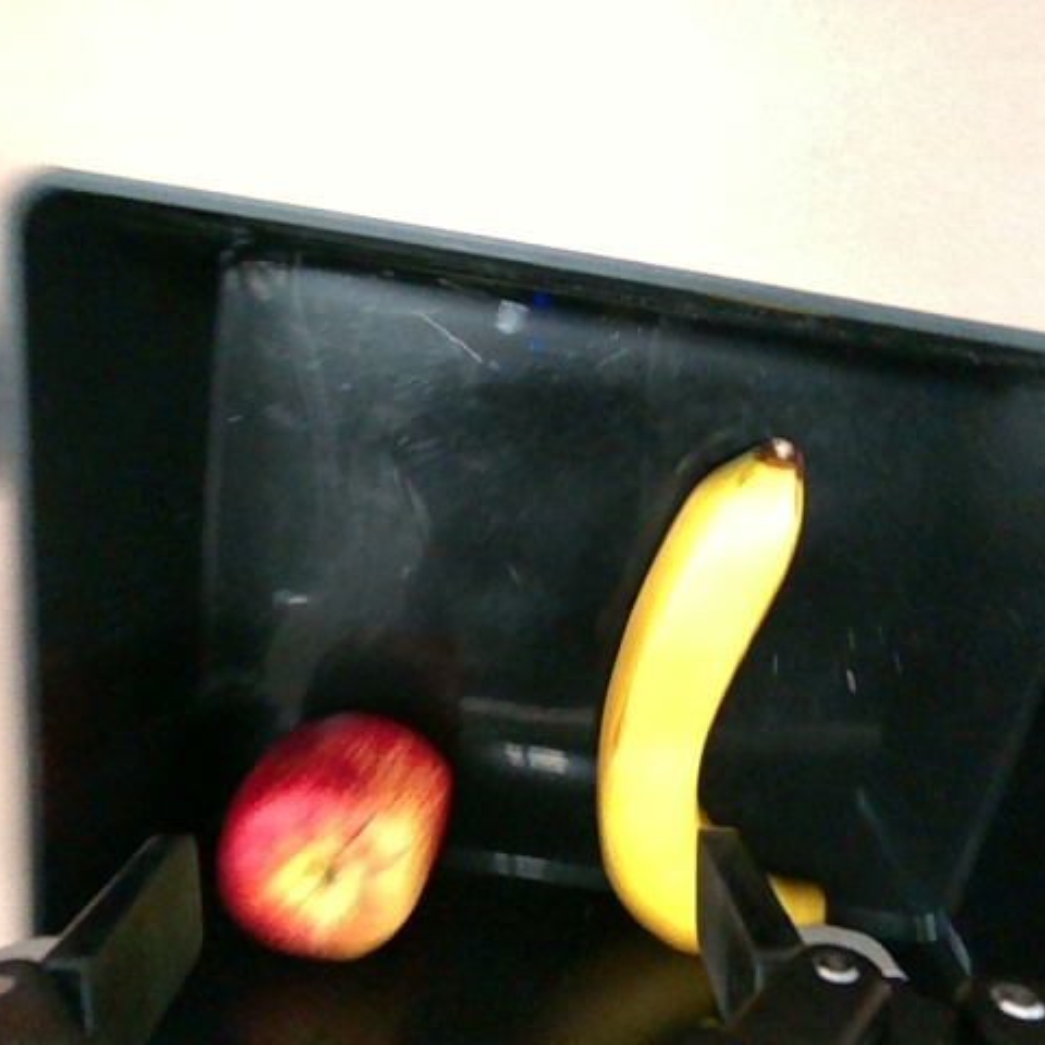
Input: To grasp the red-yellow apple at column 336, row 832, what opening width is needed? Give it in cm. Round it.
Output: 7 centimeters
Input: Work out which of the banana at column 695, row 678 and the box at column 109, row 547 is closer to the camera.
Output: the box
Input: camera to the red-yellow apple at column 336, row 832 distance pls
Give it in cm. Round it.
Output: 26 centimeters
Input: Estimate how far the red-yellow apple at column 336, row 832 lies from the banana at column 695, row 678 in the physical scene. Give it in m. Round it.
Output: 0.12 meters
